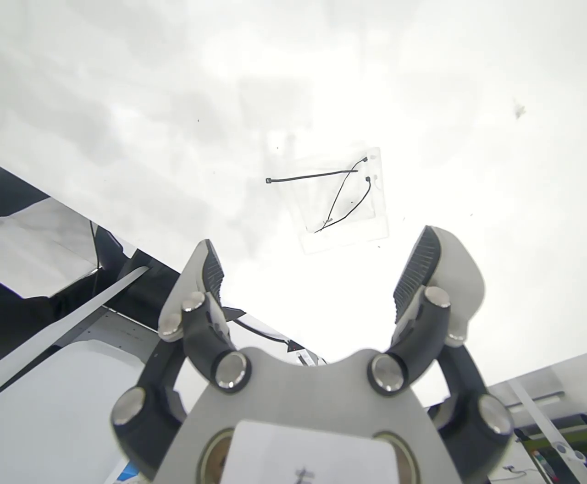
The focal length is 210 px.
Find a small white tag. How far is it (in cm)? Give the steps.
Location: (266, 453)
Edge pixels: (229, 452), (394, 452)
Apparent size = 394 - 229 = 165 px
True size ≈ 3.8 cm
Depth = focal length * true size / apparent size = 210 * 3.8 / 165 = 4.8 cm
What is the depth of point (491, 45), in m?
0.168
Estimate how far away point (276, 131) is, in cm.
20.3
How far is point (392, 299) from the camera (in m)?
0.311
